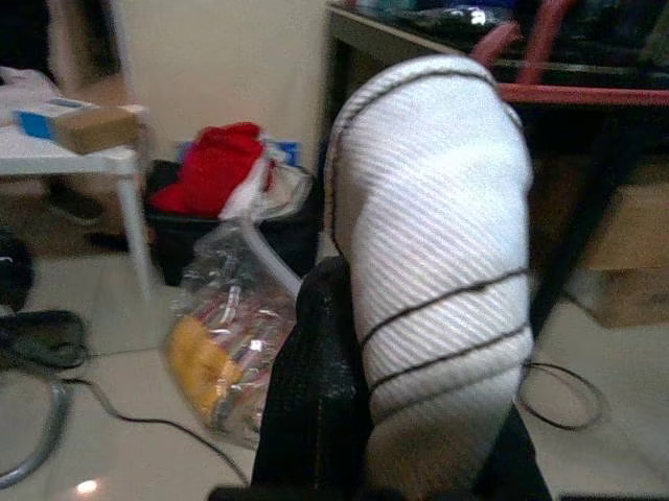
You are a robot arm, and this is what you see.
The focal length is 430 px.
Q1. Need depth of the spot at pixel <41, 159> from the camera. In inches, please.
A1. Around 34.3 inches

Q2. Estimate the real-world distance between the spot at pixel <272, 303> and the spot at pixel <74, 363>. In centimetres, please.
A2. Around 46.3 centimetres

